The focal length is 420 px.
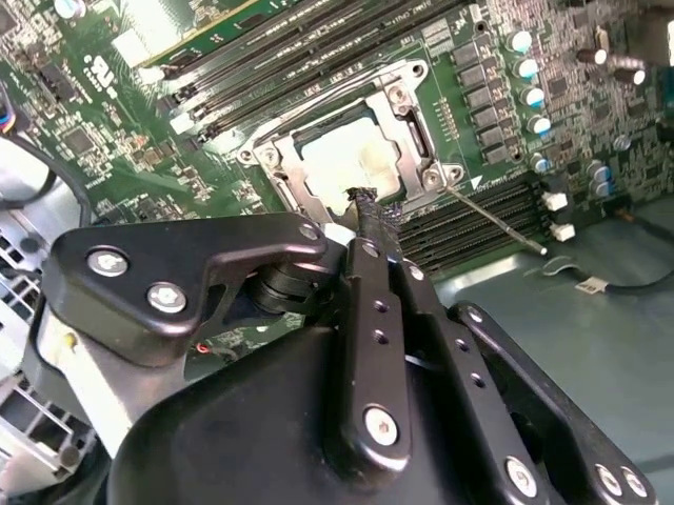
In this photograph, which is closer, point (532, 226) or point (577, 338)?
point (577, 338)

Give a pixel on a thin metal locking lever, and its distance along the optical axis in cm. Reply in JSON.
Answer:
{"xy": [496, 218], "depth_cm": 23.0}

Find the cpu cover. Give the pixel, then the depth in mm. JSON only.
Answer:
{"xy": [412, 117], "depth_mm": 203}

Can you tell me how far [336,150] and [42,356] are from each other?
0.510 ft

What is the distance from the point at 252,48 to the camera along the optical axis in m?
0.186

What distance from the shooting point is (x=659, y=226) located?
199mm

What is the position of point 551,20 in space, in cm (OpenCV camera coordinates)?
(9.6, -10.2, 18.3)

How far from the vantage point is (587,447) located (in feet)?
0.273

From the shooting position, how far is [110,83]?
0.652 ft

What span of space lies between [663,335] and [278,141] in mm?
188

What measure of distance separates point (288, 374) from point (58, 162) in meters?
0.207

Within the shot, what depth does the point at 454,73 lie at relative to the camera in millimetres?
194

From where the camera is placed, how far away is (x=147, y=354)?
0.068m

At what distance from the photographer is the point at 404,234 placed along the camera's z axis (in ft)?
0.772

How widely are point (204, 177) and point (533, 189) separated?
0.560ft

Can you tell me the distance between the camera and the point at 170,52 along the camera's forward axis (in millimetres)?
162

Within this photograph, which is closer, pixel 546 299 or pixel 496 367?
pixel 496 367

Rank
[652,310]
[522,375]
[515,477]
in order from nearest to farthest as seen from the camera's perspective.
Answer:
[515,477] < [522,375] < [652,310]

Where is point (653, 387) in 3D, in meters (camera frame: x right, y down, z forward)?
(0.119, 0.052, 0.155)
